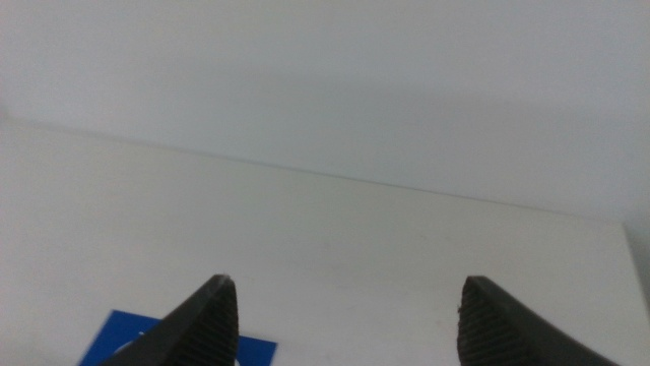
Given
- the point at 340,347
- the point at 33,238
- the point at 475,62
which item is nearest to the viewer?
the point at 340,347

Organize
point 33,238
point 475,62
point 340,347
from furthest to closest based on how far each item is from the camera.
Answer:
point 33,238 > point 475,62 > point 340,347

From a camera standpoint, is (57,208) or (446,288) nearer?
(446,288)

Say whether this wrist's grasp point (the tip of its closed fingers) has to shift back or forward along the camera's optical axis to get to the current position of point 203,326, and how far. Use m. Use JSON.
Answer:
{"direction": "back", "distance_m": 0.031}

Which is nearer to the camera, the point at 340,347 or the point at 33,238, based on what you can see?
the point at 340,347

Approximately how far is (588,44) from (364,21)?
0.24 m

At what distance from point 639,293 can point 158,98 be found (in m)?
0.69

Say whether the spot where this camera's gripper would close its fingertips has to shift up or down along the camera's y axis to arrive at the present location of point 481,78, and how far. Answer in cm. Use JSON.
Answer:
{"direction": "up", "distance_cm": 15.9}

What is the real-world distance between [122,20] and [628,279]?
724 mm

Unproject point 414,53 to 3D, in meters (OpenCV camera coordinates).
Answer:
(0.115, -0.158, 0.550)

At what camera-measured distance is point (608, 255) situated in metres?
0.58

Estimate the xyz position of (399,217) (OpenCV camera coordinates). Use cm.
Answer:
(11.3, 4.4, 63.8)

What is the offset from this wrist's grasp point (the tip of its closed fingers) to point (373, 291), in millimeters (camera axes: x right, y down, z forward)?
(58, 94, 427)

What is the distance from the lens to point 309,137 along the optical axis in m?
0.67

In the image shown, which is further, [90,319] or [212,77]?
[212,77]

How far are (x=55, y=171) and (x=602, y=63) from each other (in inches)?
29.82

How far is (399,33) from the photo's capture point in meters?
0.54

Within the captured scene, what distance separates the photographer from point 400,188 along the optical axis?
2.238 ft

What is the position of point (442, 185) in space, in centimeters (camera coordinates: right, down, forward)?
(18.0, 0.0, 66.5)

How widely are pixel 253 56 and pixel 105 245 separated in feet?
1.03

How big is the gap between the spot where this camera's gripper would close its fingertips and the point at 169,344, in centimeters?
5.2

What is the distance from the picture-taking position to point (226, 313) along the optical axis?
10.2 centimetres

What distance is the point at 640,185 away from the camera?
23.08 inches

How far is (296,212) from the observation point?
644 mm

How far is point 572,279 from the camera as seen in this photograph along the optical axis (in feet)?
1.83

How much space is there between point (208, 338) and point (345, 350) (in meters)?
0.43

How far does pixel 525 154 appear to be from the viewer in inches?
23.55
